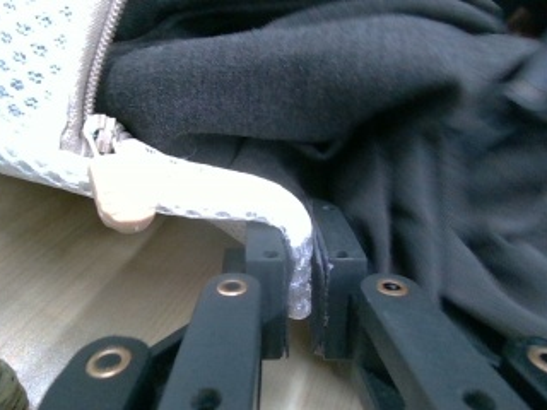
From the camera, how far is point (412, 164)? Maybe 11.0 cm.
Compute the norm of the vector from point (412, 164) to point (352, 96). Around 3.2 cm, point to point.
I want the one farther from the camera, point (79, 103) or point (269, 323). That would be point (79, 103).
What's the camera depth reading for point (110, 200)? About 8.7 cm from the camera.
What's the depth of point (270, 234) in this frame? Somewhere near 8.6 cm.
